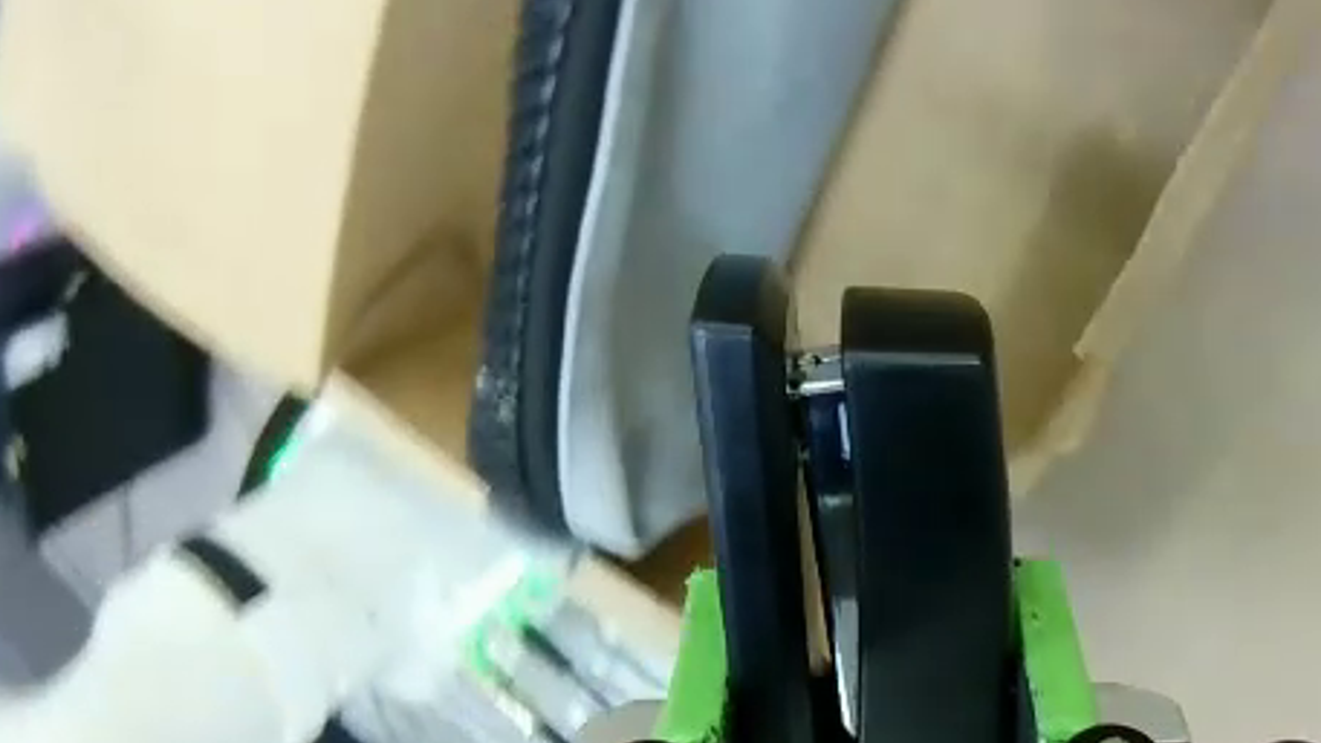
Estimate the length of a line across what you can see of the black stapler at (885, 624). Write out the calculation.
Real span ≈ 3.4 cm
Endpoints: (729, 640), (1014, 611)
Apparent span = sqrt((1014 - 729)^2 + (640 - 611)^2) = 286 px
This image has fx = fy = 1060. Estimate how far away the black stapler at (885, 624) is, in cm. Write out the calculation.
Depth = focal length * real span / apparent span = 1060 * 3.4 / 286 = 12.6 cm
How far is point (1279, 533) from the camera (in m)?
0.281
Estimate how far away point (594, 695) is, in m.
0.597
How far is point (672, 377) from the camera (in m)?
0.255
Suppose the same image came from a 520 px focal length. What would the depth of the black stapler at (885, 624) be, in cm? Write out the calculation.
Depth = focal length * real span / apparent span = 520 * 3.4 / 286 = 6.2 cm
